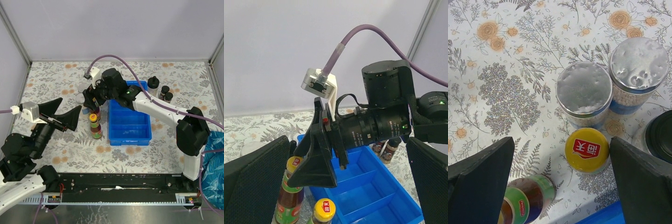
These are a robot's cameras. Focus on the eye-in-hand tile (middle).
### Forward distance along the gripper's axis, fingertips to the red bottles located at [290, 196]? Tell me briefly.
4.5 centimetres ahead.

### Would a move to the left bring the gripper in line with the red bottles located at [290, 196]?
yes

